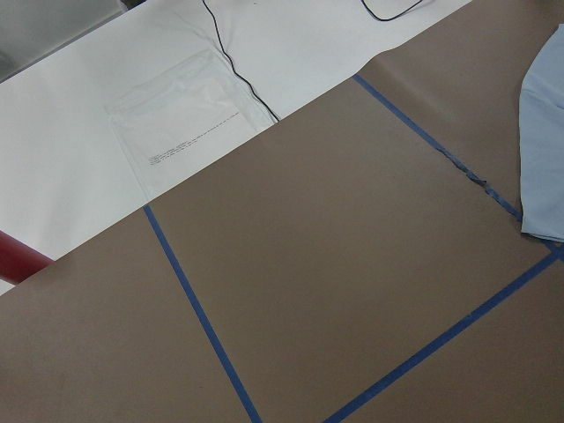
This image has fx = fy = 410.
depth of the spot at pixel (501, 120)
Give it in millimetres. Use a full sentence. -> The spot at pixel (501, 120) has a depth from the camera of 587 millimetres.
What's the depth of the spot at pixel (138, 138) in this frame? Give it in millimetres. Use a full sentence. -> The depth of the spot at pixel (138, 138) is 856 millimetres.
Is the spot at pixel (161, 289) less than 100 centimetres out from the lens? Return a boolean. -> true
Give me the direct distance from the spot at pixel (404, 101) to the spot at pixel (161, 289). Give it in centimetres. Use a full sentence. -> Between the spot at pixel (404, 101) and the spot at pixel (161, 289), the distance is 45.6 centimetres.
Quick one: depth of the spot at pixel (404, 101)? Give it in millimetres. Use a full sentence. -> The distance from the camera to the spot at pixel (404, 101) is 635 millimetres.
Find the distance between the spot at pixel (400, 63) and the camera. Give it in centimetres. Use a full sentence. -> From the lens, the spot at pixel (400, 63) is about 67.4 centimetres away.
